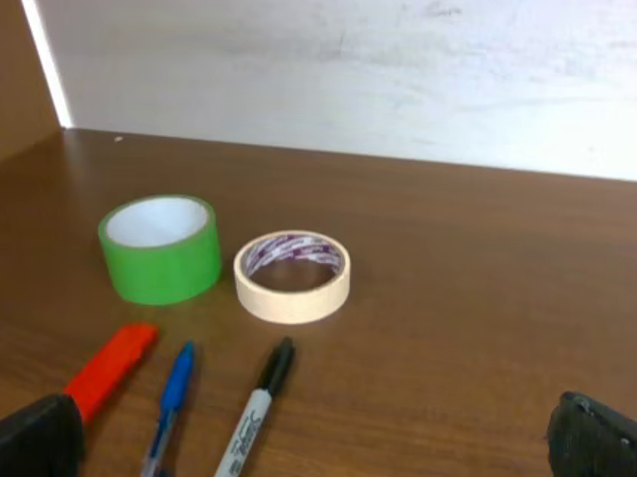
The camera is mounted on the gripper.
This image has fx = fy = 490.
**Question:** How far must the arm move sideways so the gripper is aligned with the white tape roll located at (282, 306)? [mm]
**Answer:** 27 mm to the left

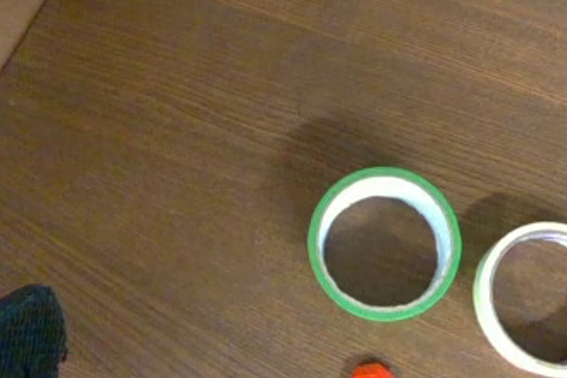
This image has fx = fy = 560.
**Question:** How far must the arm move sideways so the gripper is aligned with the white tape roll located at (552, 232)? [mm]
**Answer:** 138 mm to the right

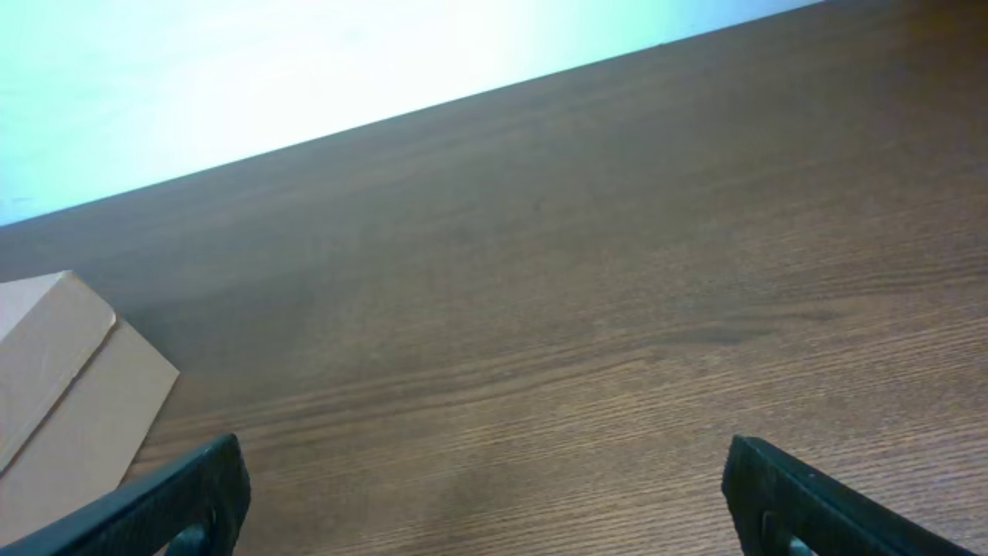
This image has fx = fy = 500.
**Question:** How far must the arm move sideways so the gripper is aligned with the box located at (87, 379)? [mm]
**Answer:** 226 mm to the left

